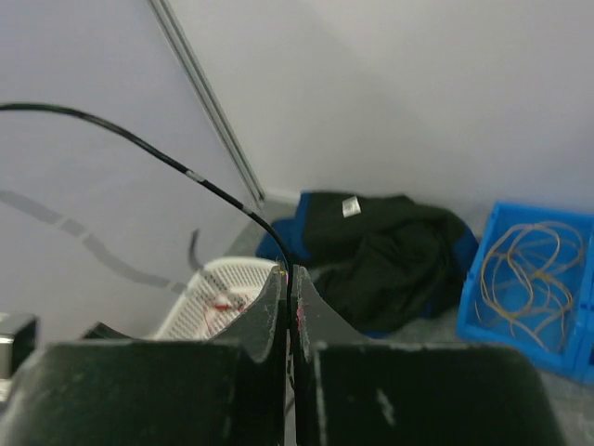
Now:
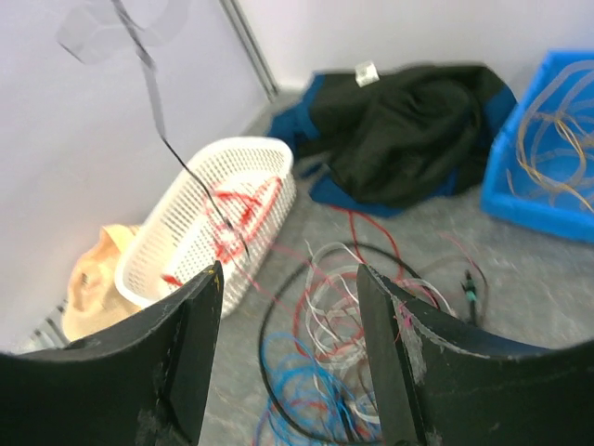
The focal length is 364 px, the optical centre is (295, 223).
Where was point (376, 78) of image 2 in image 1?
[358, 210]
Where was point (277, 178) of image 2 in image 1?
hidden
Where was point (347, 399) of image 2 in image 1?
out of view
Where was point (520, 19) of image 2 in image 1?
[471, 174]
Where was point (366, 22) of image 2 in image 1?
[346, 158]
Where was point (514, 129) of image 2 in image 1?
[477, 273]
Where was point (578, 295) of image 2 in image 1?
hidden
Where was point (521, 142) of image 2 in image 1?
[482, 278]
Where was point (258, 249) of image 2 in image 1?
hidden
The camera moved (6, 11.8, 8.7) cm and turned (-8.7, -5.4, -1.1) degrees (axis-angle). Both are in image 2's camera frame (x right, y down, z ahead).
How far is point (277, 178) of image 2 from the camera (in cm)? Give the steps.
Match in image 1: hidden, so can't triangulate
Estimated depth ≈ 59.5 cm
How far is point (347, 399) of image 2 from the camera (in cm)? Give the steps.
Match in image 1: out of view, so can't triangulate
Estimated depth ≈ 43.3 cm
